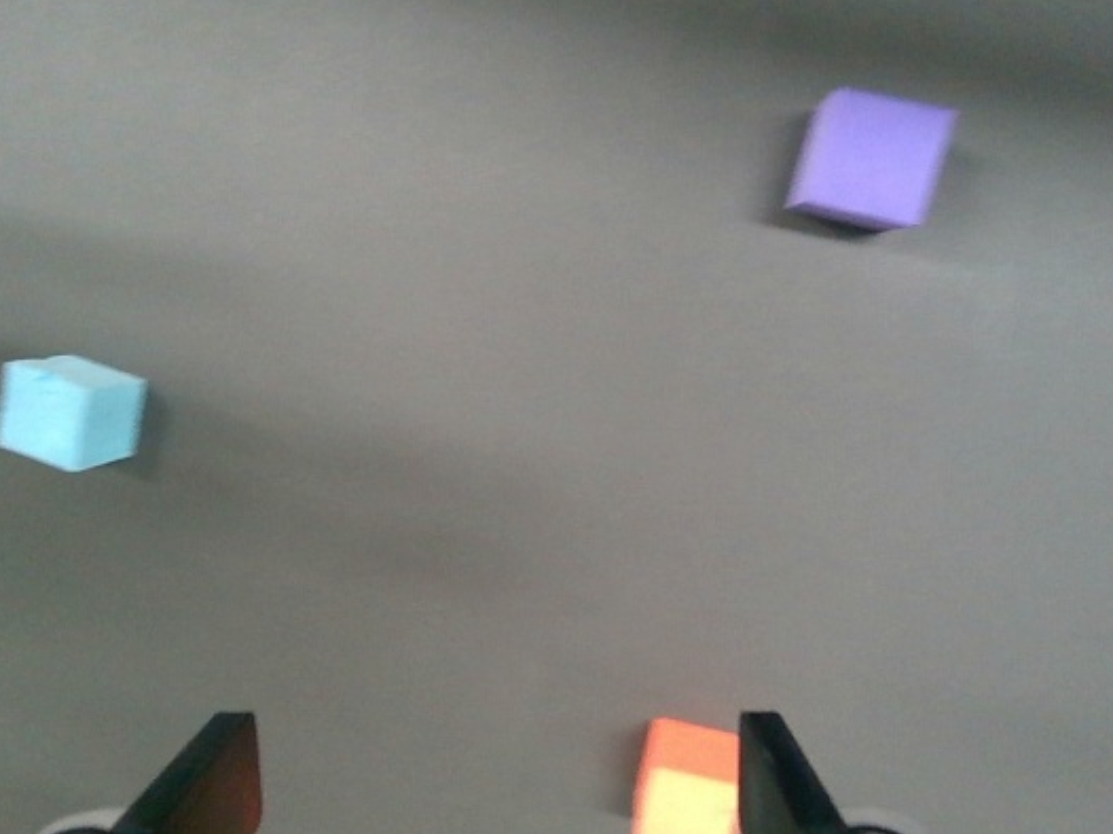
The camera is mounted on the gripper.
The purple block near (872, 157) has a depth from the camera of 44 cm.
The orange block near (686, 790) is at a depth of 53 cm.
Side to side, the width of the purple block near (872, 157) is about 8 cm.
